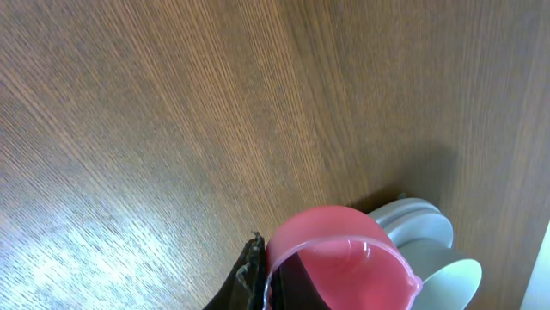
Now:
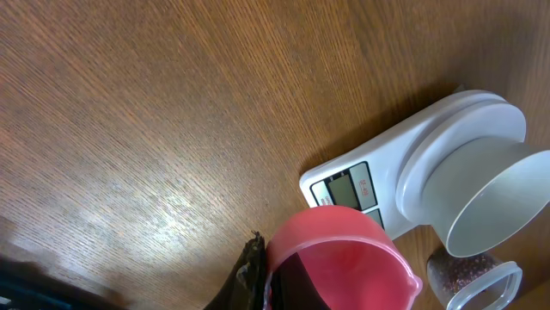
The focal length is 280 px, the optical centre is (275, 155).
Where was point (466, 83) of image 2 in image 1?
[407, 192]
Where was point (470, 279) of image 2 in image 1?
out of view
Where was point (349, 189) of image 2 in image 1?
hidden
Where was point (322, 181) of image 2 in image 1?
hidden
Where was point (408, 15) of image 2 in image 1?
[362, 142]
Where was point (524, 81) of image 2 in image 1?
[452, 191]
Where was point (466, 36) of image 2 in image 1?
[406, 158]
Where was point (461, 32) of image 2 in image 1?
[402, 155]
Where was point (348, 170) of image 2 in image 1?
hidden
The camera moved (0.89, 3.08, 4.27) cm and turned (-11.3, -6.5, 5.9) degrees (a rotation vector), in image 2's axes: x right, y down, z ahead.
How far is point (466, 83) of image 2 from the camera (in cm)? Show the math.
In image 1: (407, 192)
Lens distortion: small
Without the rotation = (407, 192) rotated by (11.3, 6.5, -5.9) degrees = (448, 121)
Disparity in y = 121 - 83 = 38 px
Pixels from centre = 121 - 155 = -34 px
Depth = (focal length * move down - pixels from centre * move ahead) / disparity = (280 * 3.08 - (-34) * 4.27) / 38 = (862.4 - (-145.18)) / 38 = 1007.58 / 38 = 26.5 cm
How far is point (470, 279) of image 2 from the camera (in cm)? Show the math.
In image 1: out of view, so can't triangulate
Estimated depth: about 38.7 cm
